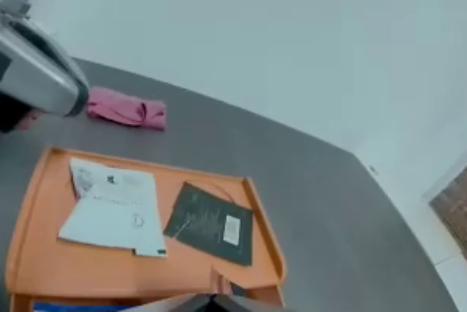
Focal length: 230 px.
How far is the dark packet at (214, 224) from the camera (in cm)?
23.6
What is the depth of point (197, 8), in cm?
48.2
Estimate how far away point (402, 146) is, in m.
1.03
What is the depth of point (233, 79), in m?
0.64
